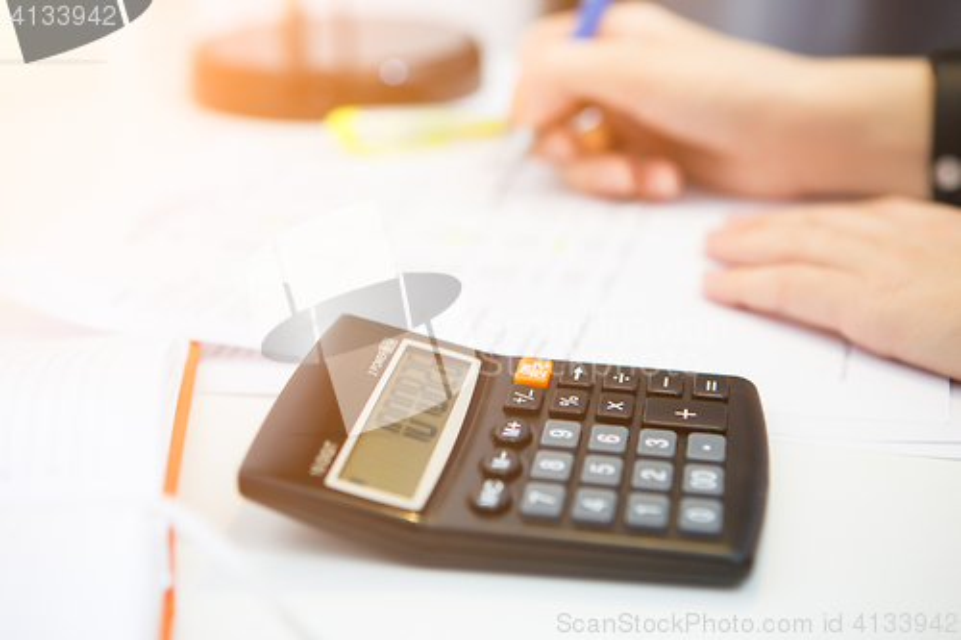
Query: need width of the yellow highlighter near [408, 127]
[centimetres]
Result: Around 2.2 centimeters, I'd say.
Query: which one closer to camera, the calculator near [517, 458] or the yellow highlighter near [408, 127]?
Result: That's the calculator.
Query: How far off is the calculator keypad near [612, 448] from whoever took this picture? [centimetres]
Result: 33.5 centimeters.
